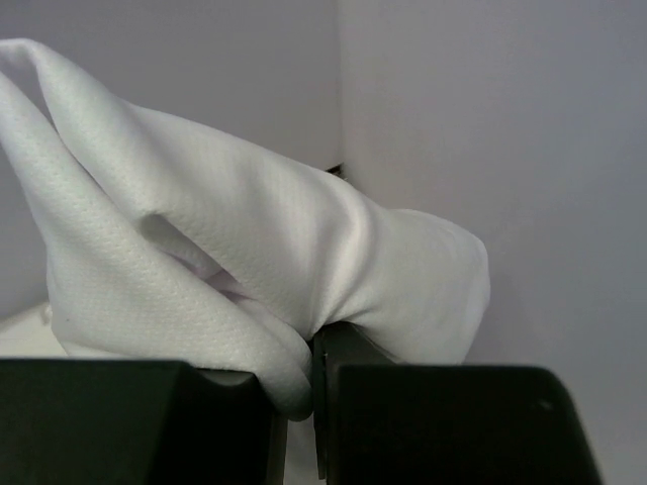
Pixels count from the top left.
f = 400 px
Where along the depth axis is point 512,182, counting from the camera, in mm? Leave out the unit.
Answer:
232
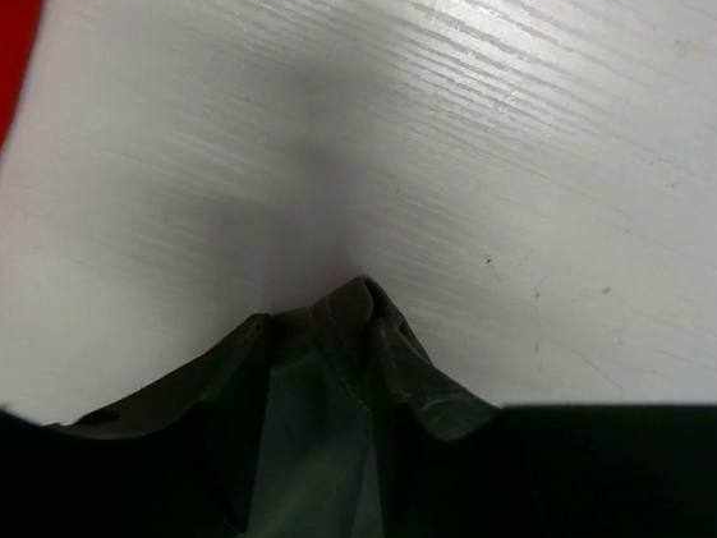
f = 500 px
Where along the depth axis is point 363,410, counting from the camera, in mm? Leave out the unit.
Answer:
150
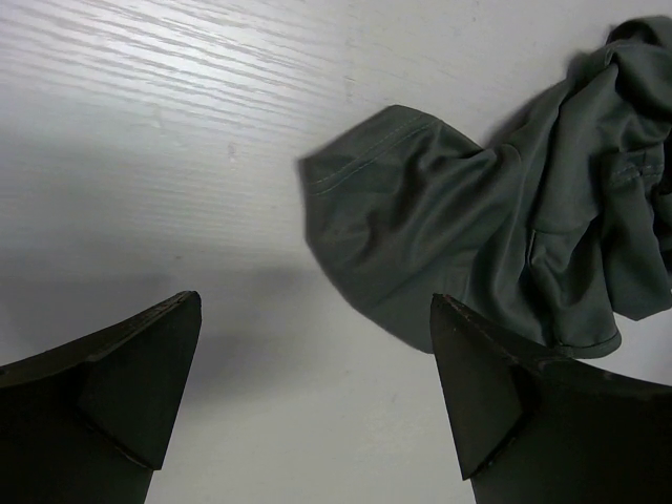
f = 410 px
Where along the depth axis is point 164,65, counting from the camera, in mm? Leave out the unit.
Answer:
159
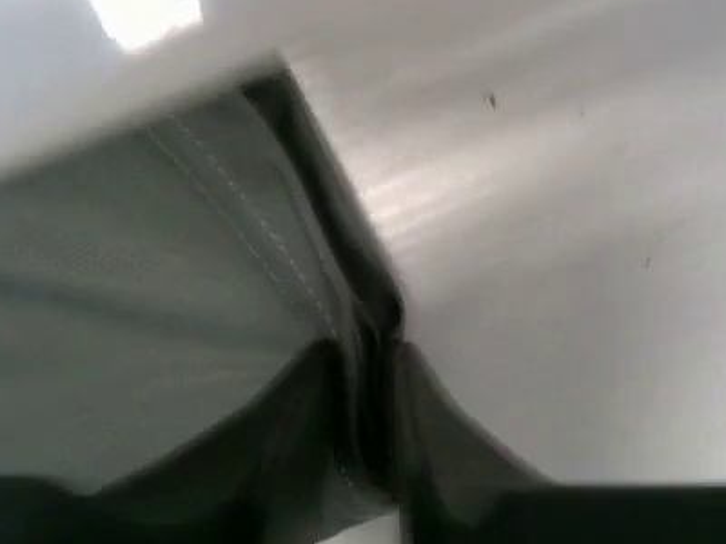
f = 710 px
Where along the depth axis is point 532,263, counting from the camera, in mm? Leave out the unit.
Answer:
138
